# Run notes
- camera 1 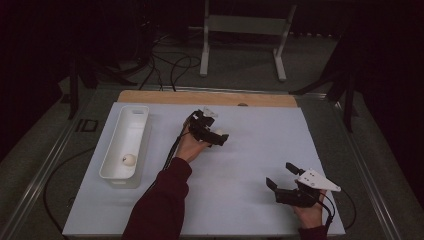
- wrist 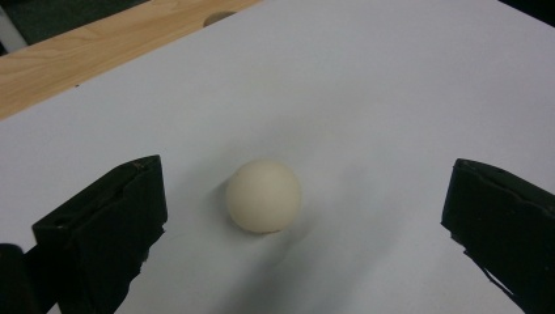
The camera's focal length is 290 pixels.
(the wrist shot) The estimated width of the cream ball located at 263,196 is 40 mm.
